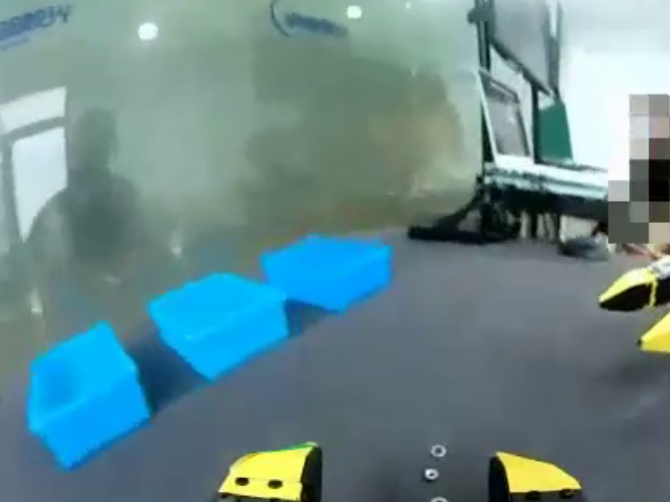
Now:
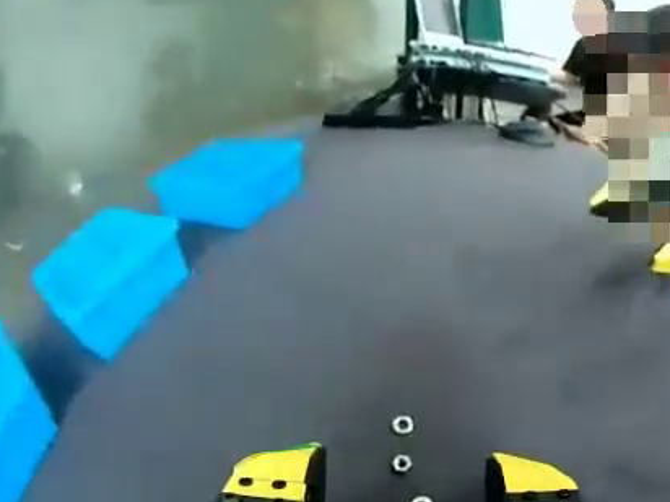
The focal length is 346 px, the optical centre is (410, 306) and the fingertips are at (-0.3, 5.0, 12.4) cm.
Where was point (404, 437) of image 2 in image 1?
[437, 460]
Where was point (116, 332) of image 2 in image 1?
[219, 361]
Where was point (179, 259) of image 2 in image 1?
[282, 321]
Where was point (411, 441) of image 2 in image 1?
[442, 464]
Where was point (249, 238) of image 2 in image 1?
[341, 318]
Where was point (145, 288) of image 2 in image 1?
[249, 334]
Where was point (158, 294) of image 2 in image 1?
[259, 343]
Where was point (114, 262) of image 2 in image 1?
[224, 309]
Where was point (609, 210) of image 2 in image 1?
[633, 298]
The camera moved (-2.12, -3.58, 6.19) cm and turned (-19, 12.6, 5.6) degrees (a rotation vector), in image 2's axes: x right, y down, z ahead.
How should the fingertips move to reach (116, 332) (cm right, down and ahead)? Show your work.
Same point in image 1: (219, 361)
Lens distortion: too large to triangulate
Estimated depth ≈ 18.6 cm
Right of the camera ≈ -21.8 cm
Down from the camera ≈ 1.9 cm
Offset = (right, down, depth) - fingertips = (-21.8, 1.9, 18.6) - (-0.3, 5.0, 12.4) = (-21.5, -3.1, 6.2) cm
If I closed now, would that point be between the fingertips? no
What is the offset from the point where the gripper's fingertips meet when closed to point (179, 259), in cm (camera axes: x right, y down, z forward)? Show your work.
Same point in image 1: (282, 321)
Lens distortion: too large to triangulate
Estimated depth ≈ 23.8 cm
Right of the camera ≈ -19.1 cm
Down from the camera ≈ -3.9 cm
Offset = (right, down, depth) - fingertips = (-19.1, -3.9, 23.8) - (-0.3, 5.0, 12.4) = (-18.8, -8.9, 11.4) cm
If I closed now, would that point be between the fingertips? no
